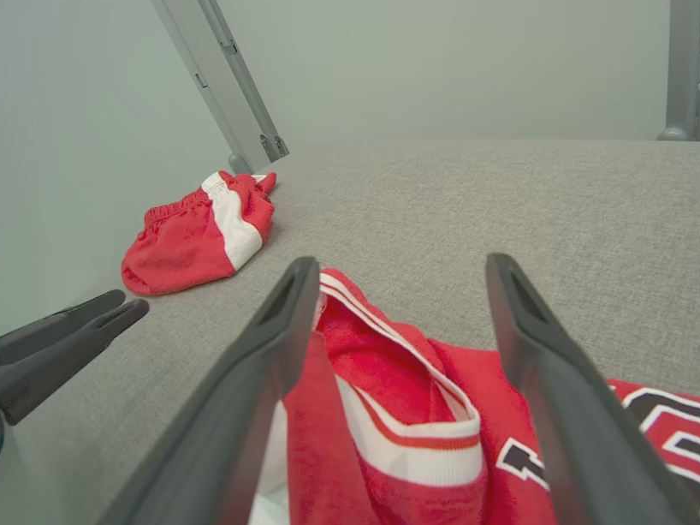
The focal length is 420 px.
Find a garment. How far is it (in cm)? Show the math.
Location: (203, 234)
Edges: (123, 280), (268, 198)
Apparent size = √((268 − 123)² + (280 − 198)²) = 167 px
Actual size ≈ 17.4 cm
Depth = focal length × actual size / apparent size = 420 × 17.4 / 167 = 43.8 cm
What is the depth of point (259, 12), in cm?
96.3
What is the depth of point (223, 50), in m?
1.073
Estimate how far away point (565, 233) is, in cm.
28.4
